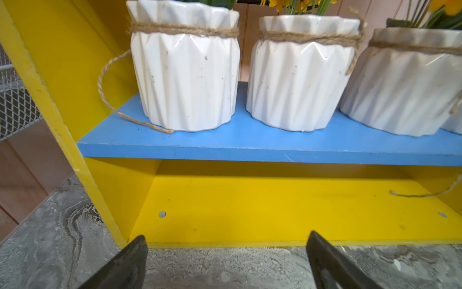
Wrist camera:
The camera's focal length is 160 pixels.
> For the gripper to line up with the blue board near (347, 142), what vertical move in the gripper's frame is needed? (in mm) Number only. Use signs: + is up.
31
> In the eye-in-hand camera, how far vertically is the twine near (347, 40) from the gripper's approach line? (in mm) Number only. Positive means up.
100
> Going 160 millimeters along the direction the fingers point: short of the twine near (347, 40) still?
no
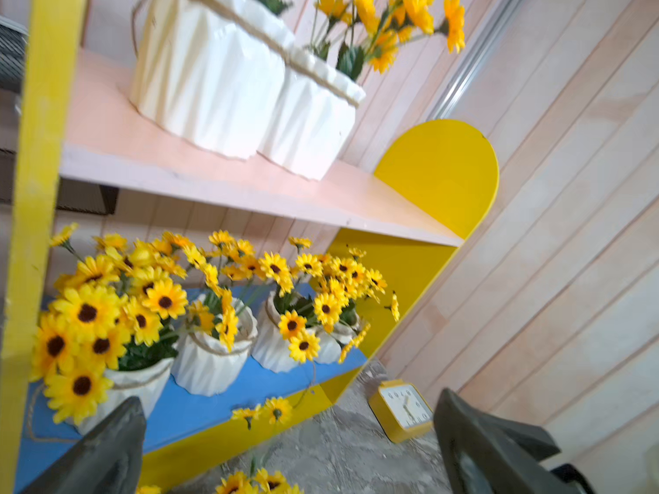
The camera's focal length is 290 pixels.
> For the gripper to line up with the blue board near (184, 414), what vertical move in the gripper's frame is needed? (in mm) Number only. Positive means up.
-213
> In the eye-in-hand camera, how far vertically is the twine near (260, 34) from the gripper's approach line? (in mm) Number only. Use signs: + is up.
109
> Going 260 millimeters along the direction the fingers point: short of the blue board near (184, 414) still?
no
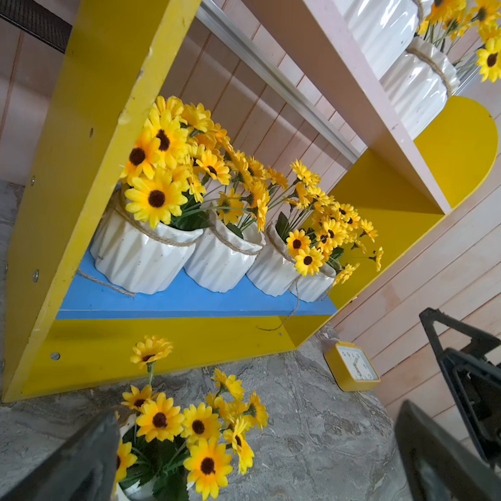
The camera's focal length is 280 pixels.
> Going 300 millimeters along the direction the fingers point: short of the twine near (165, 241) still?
no
